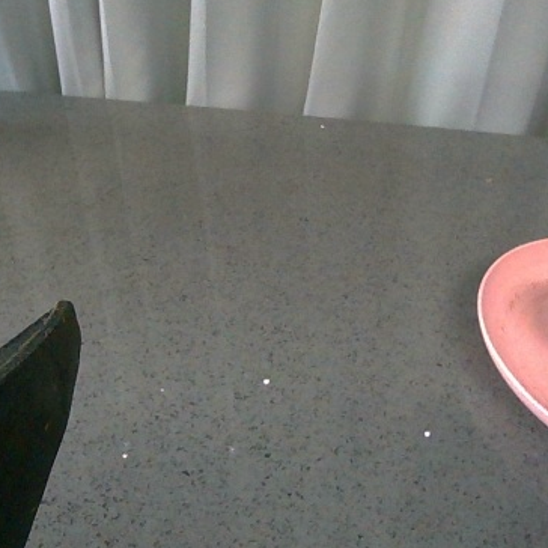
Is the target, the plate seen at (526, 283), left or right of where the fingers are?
right
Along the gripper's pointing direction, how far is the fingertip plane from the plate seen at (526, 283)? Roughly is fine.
29 cm
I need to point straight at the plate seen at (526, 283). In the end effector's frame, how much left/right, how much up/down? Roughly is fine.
right 20 cm / down 22 cm
